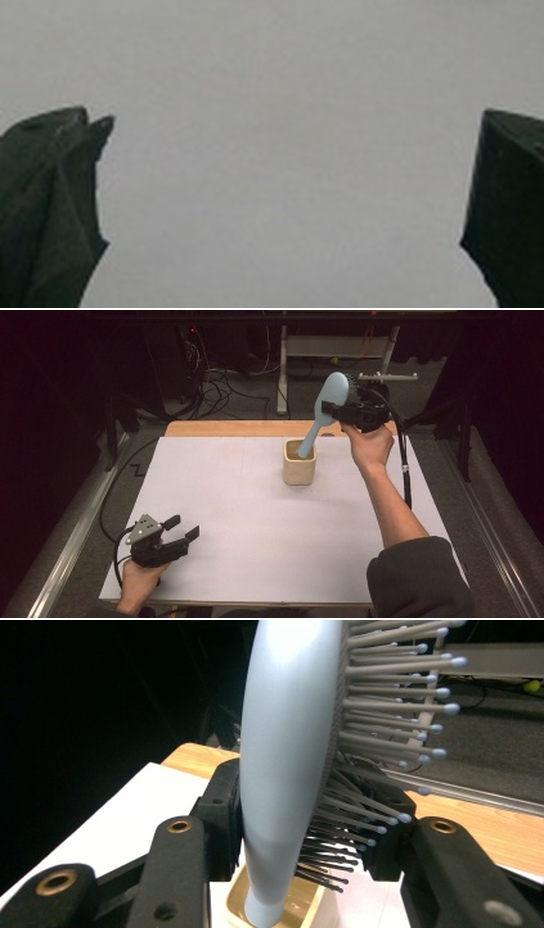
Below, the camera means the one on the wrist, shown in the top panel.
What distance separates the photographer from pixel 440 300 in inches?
6.71

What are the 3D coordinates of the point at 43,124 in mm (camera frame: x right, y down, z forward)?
(-35, -5, 99)

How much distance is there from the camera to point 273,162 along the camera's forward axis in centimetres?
19.7

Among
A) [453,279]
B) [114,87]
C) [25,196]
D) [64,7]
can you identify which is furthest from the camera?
[64,7]

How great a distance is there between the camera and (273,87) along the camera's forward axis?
0.738 ft

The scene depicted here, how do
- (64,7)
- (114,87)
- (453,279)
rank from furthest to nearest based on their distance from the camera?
(64,7) > (114,87) > (453,279)

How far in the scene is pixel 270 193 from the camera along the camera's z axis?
188 mm

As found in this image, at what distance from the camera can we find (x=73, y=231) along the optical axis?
0.093 meters

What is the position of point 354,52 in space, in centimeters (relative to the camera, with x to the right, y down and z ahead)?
(3.1, -3.8, 25.0)

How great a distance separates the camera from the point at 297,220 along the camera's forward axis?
0.597ft

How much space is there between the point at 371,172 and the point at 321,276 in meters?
0.046

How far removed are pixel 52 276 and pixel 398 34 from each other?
0.673 ft

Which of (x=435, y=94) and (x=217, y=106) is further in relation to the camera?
(x=435, y=94)

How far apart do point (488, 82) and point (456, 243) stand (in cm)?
8.9

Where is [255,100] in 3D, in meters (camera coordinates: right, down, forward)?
(-0.006, -0.018, 0.218)

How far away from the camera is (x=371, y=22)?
268mm

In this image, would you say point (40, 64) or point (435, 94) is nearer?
point (40, 64)

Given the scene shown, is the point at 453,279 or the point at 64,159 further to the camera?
the point at 453,279

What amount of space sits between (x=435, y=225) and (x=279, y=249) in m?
0.049

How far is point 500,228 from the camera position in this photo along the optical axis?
102mm

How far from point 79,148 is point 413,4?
0.217m

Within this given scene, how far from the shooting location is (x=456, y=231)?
190 millimetres

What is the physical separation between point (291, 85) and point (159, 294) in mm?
98
